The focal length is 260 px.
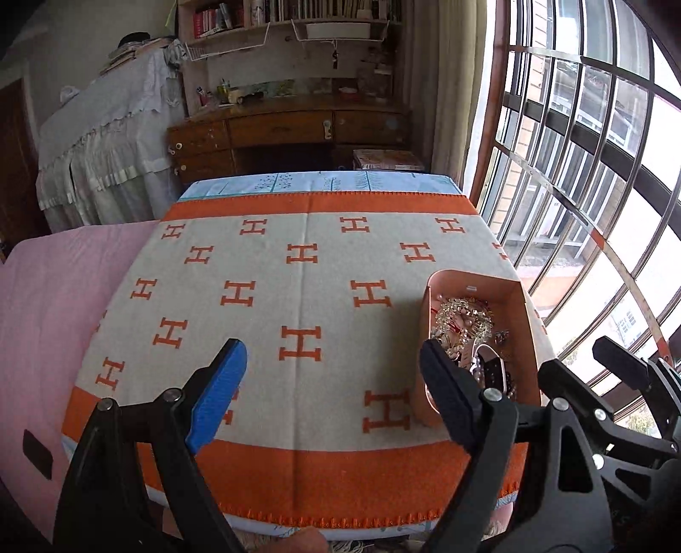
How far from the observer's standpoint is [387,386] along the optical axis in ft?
0.803

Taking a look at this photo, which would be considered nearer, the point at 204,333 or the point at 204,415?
the point at 204,415

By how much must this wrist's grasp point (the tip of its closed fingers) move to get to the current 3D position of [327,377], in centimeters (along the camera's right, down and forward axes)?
(-0.6, 8.0, 12.3)

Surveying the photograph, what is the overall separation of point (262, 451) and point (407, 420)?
0.143 meters

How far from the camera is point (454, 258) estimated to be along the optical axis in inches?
14.91

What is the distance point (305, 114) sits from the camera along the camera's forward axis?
3.336 feet

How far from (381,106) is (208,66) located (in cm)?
117.8

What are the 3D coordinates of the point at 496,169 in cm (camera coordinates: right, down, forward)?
(64.1, -38.3, 83.9)

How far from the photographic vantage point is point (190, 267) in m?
0.372

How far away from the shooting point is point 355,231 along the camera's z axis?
0.427 metres

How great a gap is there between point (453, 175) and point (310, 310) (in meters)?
0.675

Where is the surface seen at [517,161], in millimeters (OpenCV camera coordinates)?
(606, -350, 656)

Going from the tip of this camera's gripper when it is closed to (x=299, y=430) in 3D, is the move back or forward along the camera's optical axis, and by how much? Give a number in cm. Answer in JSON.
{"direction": "forward", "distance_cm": 8.2}

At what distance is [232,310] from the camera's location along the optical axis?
315mm

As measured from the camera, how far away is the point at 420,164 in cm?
90.8

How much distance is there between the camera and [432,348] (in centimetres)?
10.5

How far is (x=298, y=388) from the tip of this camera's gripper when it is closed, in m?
0.150

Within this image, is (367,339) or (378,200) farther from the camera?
(378,200)

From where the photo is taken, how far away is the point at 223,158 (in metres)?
1.149

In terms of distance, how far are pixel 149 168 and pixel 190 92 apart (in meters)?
0.519

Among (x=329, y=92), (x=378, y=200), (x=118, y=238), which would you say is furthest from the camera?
(x=329, y=92)

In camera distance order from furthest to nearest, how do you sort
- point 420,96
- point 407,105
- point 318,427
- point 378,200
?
point 407,105 > point 420,96 > point 378,200 > point 318,427

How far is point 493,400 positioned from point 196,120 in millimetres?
1456

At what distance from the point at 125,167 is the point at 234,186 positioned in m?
1.071

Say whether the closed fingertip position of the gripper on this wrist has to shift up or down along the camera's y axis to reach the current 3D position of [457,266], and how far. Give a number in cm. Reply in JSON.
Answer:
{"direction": "up", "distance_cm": 3.5}

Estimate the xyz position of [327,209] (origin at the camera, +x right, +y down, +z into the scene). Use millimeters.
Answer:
(-12, -106, 478)

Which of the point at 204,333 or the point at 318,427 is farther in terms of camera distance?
the point at 204,333
